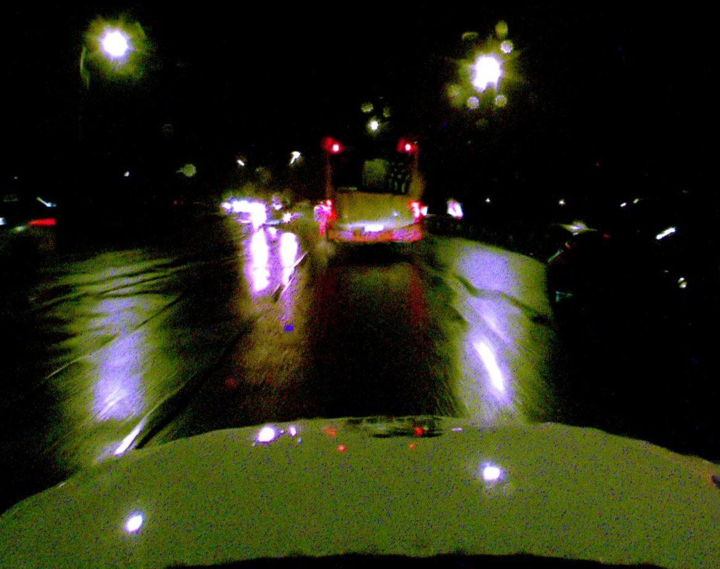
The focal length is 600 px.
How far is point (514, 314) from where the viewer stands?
303 inches

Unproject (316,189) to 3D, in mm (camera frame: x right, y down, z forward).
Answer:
(-1102, -2338, 14925)

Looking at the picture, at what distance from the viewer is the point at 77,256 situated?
54.7 ft

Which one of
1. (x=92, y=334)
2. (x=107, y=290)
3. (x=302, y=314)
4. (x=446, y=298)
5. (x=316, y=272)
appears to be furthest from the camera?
(x=316, y=272)

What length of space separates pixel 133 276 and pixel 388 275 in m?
6.05

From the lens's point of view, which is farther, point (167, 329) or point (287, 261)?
point (287, 261)

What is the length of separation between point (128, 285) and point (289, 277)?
9.49ft

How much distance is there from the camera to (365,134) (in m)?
14.7

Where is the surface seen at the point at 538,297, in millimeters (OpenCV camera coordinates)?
(2700, 195, 9018)

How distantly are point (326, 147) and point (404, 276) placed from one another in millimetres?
3792

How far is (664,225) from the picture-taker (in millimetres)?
4778

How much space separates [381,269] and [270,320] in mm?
7728

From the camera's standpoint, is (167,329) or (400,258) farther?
(400,258)

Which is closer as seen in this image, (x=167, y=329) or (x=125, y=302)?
(x=167, y=329)

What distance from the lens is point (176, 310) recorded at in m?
8.52

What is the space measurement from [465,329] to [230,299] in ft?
13.0

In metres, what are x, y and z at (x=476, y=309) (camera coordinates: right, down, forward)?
(1.58, 0.33, 8.19)

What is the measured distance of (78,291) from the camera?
1020 centimetres

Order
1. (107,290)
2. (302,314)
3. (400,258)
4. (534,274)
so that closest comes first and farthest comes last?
(302,314) → (107,290) → (534,274) → (400,258)

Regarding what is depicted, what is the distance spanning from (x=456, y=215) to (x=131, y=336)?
19.7 meters

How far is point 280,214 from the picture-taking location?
3031cm

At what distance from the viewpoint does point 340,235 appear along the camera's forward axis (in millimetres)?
15080

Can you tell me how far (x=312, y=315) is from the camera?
25.9 ft
